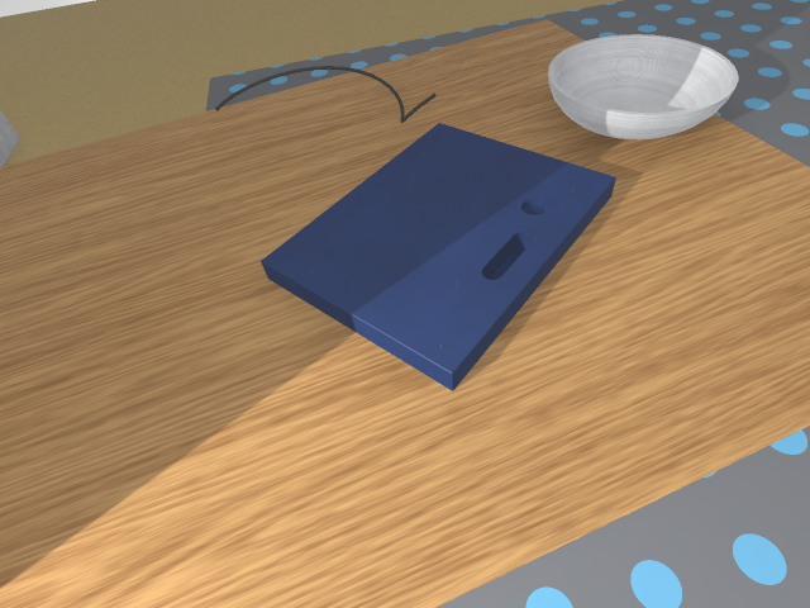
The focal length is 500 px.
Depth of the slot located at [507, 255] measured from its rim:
1.4 cm
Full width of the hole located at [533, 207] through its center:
1.5 cm
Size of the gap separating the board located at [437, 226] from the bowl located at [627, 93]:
3.7 cm
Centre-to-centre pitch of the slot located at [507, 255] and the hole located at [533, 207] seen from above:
4.4 cm
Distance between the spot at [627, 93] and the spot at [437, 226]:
21.9 cm
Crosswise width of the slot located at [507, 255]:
1.1 cm
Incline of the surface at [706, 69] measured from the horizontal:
66°
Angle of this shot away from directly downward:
42°
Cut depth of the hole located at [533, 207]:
0.5 cm
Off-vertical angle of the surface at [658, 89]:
60°
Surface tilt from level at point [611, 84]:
32°
